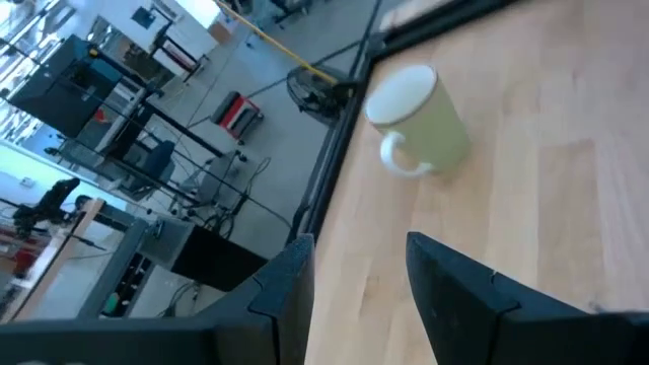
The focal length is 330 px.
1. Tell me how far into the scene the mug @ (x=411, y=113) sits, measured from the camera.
about 34.8 cm
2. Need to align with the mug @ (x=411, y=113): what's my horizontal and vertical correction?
right: 7.8 cm and up: 0.9 cm
